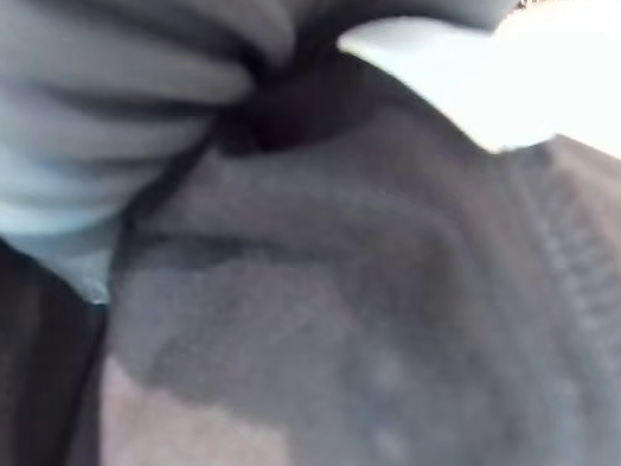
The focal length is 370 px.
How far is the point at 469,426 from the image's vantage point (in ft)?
0.231

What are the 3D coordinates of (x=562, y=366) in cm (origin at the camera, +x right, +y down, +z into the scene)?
(4.3, 2.3, 6.5)

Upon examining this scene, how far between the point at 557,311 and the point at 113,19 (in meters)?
0.096

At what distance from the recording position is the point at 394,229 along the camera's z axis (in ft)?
0.344

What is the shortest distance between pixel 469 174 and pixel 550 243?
0.119 feet

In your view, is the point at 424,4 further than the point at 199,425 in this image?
Yes

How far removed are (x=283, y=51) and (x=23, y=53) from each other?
2.13 inches

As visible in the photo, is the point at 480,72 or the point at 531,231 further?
the point at 480,72

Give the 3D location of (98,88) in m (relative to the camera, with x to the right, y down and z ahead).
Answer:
(-0.046, -0.031, 0.083)

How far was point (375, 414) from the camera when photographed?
0.305ft

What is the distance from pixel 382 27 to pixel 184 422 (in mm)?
102

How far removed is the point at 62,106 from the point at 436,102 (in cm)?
9.7

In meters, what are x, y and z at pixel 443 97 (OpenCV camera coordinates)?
(0.038, -0.039, 0.115)

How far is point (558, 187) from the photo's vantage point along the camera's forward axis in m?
0.078

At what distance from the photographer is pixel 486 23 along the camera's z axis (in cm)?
9.9

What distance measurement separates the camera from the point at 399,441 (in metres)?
0.091

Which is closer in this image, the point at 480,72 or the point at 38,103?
the point at 38,103

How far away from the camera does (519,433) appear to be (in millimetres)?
63

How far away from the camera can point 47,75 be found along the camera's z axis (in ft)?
0.254

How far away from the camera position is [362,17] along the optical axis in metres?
0.100

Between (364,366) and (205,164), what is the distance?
6.5 centimetres
